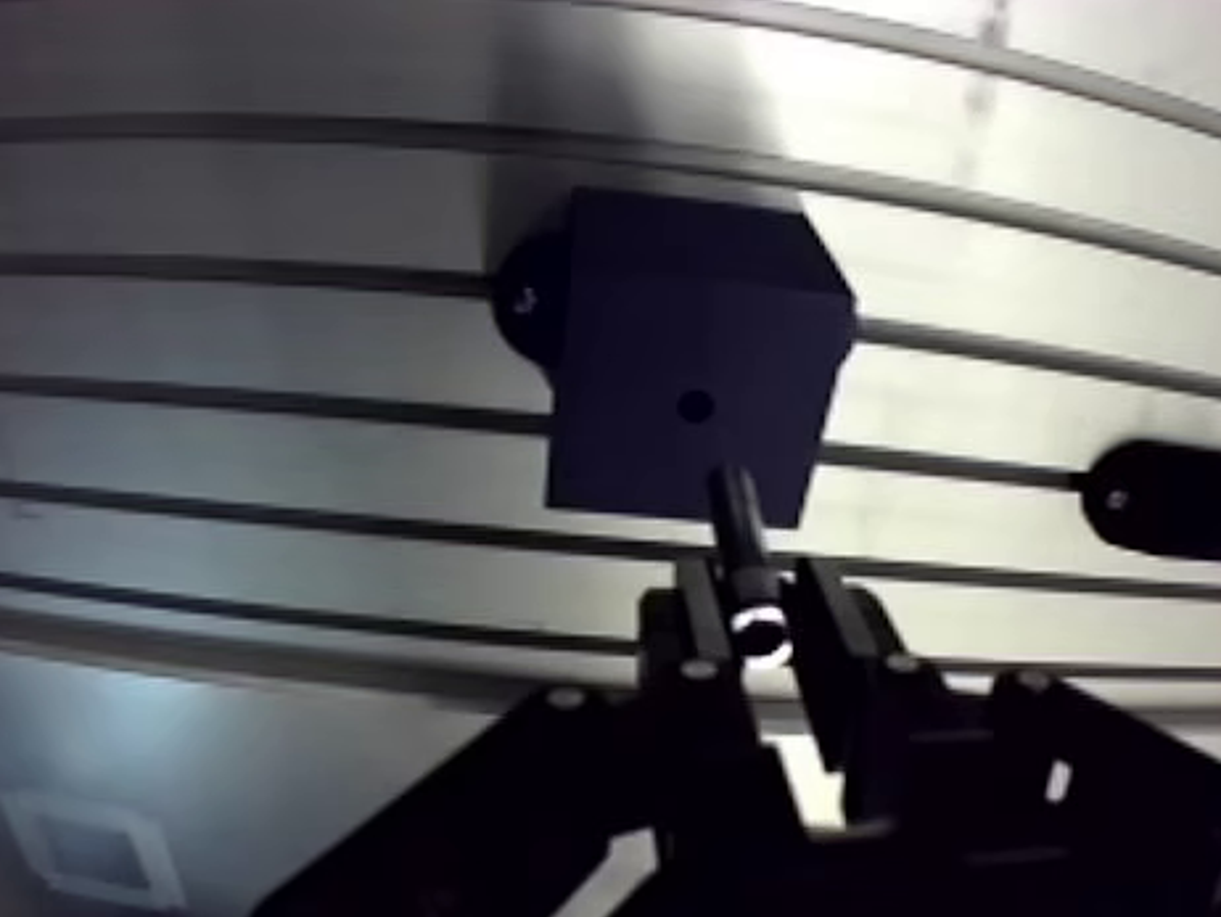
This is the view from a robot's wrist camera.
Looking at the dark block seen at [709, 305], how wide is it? 72 millimetres
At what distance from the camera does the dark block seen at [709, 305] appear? 253 millimetres
